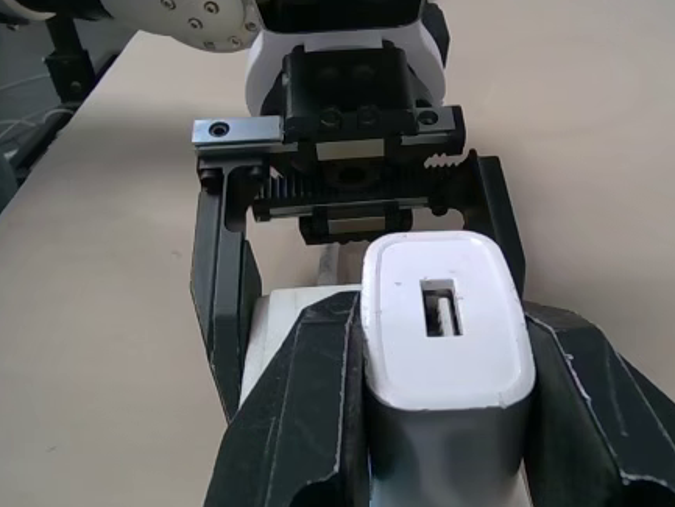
- Which has the larger depth value, point [515, 242] or point [476, 400]?
- Point [515, 242]
- Of point [292, 33] and the white charger seen at [445, 333], which one is farther from the camera?
- Point [292, 33]
- Does point [139, 0] sit beyond the 20 centimetres mark from the camera? (Y/N)
- Y
- Along the viewing direction, how far away is point [228, 2]? A rough figure will do. Write numbers in words.
- Twenty-four centimetres
- how far away is point [282, 315] from the camera in this shot
A rough figure will do. Write numbers in words.
- Fifteen centimetres
- What's the camera depth reading for point [231, 356]? A rough figure will do. Write numbers in words.
- Fourteen centimetres
